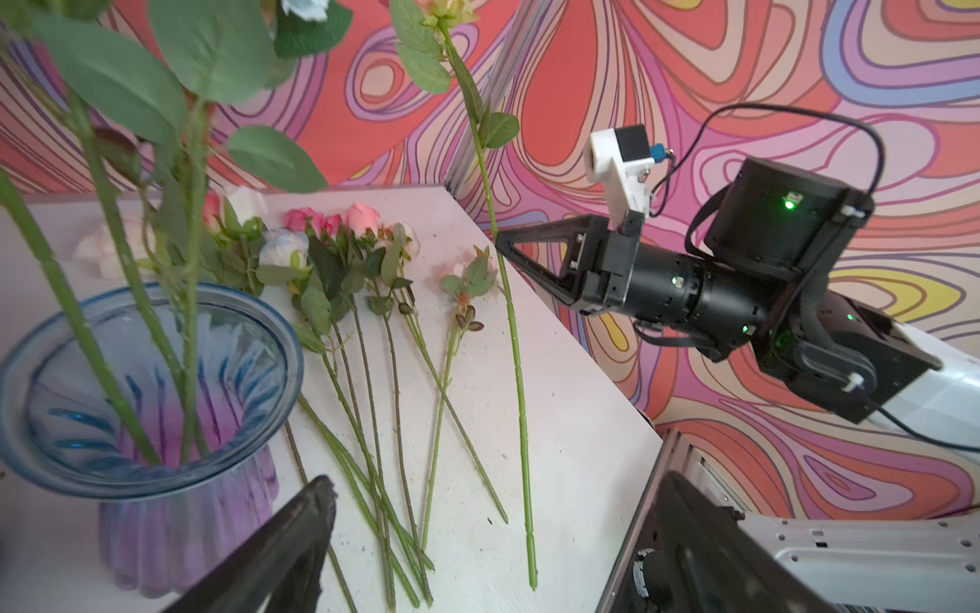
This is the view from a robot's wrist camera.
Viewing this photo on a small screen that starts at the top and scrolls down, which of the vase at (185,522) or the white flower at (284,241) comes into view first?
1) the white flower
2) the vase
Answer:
1) the white flower
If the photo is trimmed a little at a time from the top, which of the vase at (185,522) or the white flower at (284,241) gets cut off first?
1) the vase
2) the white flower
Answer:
2) the white flower
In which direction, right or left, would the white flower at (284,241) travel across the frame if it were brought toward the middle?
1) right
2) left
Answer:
1) right
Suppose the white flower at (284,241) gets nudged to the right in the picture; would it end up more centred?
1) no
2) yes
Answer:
2) yes
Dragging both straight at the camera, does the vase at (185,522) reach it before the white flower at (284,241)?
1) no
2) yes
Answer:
2) yes
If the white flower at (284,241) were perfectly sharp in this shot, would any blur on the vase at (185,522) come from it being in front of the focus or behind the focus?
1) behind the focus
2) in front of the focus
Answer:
2) in front of the focus
